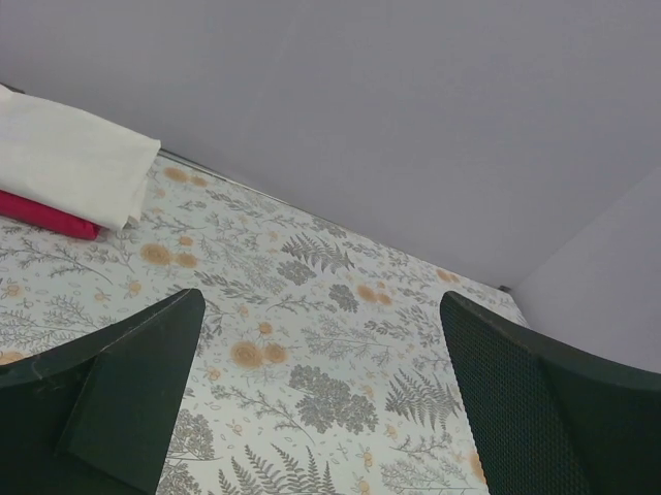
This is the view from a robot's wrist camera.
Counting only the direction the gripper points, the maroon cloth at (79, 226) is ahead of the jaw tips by 9.6 inches.
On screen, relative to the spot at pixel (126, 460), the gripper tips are higher.
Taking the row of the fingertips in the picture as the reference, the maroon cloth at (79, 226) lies above it.
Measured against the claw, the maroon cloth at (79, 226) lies left.
